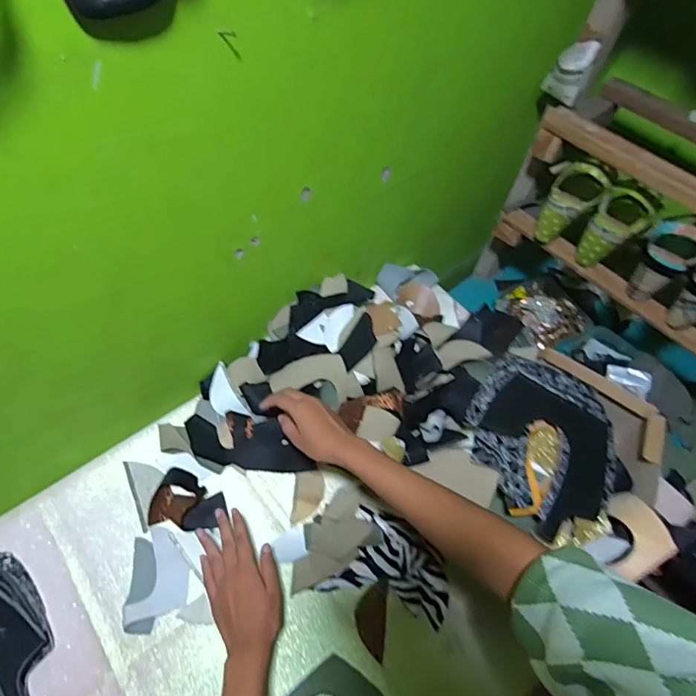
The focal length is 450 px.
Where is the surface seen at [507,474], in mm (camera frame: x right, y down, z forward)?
(205, 164, 593)

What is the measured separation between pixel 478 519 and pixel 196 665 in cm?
41.2

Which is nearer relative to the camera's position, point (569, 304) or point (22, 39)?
point (22, 39)

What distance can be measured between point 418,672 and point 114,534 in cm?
45.2

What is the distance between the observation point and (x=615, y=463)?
64.2 centimetres

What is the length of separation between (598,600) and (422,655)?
36.1cm

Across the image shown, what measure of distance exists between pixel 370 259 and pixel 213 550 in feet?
1.772

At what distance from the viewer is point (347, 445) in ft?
1.737

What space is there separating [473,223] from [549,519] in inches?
25.56

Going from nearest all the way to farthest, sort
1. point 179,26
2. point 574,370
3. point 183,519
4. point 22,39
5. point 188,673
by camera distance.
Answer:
point 22,39 < point 179,26 < point 188,673 < point 183,519 < point 574,370

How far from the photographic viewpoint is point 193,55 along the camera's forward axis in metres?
0.370

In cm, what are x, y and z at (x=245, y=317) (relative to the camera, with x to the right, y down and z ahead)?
(-16.3, -4.8, 68.8)

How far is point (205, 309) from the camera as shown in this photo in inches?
25.04

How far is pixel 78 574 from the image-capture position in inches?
23.33

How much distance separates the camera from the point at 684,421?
3.064ft

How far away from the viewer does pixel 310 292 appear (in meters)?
0.738

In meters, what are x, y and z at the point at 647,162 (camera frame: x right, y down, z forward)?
(0.442, -0.276, 0.689)

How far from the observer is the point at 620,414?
2.241ft

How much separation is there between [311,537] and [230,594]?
6.00 inches

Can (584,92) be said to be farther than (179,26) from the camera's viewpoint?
Yes

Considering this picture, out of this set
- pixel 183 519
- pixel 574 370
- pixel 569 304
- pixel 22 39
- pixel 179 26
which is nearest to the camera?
pixel 22 39

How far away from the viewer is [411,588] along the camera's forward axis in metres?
0.624

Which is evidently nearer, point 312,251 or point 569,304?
point 312,251
